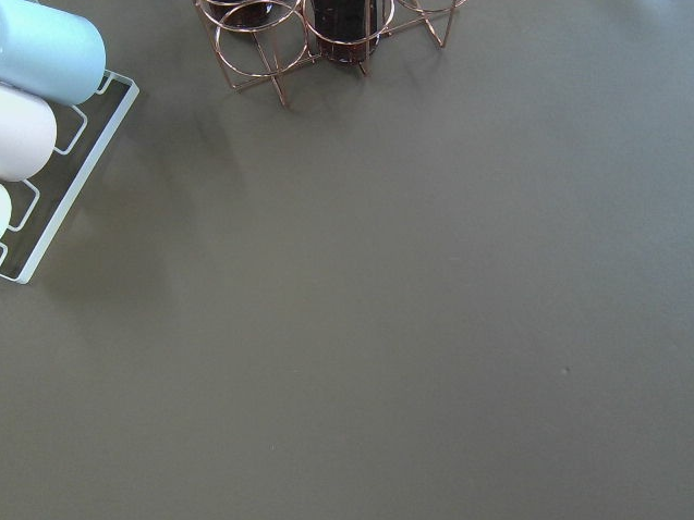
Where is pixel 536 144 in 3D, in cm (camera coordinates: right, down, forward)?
(18.6, -11.4, 49.9)

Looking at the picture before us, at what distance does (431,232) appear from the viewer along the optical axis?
47.5 centimetres

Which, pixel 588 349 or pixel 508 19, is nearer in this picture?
pixel 588 349

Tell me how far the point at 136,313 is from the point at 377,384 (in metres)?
0.23

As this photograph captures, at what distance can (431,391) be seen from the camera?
43.4 centimetres

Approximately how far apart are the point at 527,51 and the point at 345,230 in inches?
10.76

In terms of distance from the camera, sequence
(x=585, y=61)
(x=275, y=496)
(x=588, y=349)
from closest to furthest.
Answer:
1. (x=275, y=496)
2. (x=588, y=349)
3. (x=585, y=61)

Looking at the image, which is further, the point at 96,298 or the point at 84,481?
the point at 96,298

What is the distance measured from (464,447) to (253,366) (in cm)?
19.2

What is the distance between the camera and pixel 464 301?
17.94 inches

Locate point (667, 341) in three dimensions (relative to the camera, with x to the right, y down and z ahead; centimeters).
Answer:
(28.1, 7.1, 44.3)

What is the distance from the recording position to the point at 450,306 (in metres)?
0.46

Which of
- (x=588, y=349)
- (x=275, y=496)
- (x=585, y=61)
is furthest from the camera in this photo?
(x=585, y=61)

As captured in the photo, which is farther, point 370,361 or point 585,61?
point 585,61

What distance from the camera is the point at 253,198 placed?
48.7 cm

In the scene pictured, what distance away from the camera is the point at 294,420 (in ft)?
1.41

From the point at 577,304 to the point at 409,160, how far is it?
20.5cm

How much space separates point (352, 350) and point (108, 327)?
21.9 cm

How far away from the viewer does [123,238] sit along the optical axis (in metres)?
0.48

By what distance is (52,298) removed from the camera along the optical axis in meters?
0.46

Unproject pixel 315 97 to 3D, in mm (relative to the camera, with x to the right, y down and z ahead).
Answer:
(-32, -166, 518)

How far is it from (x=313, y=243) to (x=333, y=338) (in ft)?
0.30

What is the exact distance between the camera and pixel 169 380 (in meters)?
0.44
